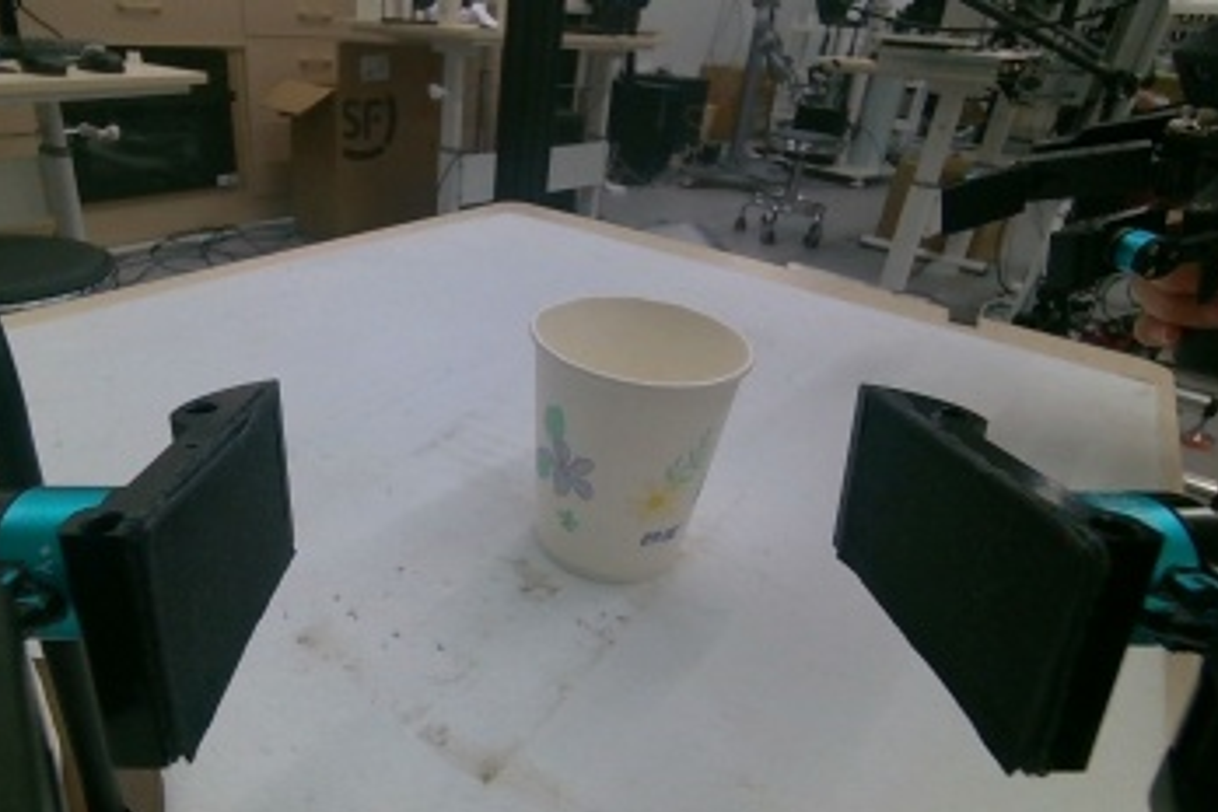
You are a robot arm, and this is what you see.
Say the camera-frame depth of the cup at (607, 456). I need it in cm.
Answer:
Approx. 23.3 cm
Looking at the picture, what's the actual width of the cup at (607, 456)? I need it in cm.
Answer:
Approx. 5.6 cm
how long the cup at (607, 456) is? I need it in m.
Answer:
Approx. 0.099 m
